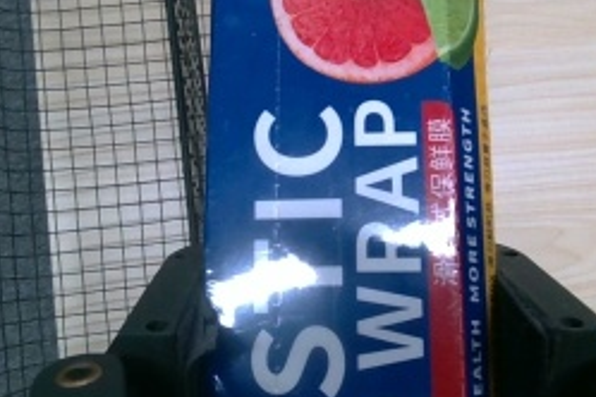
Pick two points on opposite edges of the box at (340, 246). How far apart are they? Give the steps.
True size ≈ 4.6 cm
Endpoints: (204, 246), (487, 246)
Apparent size = 487 - 204 = 283 px
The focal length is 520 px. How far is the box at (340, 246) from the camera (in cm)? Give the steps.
Distance from the camera = focal length · true size / apparent size = 520 · 4.6 / 283 = 8.5 cm
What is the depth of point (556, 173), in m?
0.376
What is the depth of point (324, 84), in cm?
8.8
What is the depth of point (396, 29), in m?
0.088
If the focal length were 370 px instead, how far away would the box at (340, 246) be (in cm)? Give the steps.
Distance from the camera = focal length · true size / apparent size = 370 · 4.6 / 283 = 6.0 cm
